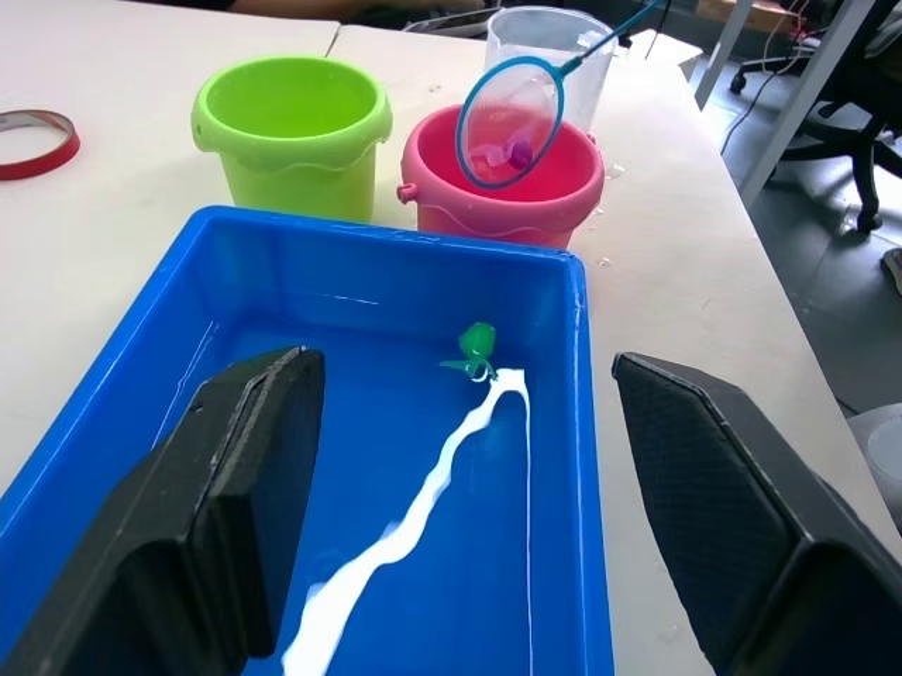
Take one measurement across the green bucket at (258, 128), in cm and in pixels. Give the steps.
Real size ≈ 9.7 cm
Endpoints: (192, 120), (375, 144)
Apparent size = √((375 - 192)² + (144 - 120)²) = 185 px
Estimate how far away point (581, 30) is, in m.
0.38
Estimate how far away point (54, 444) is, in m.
0.18
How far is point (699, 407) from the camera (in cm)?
7.1
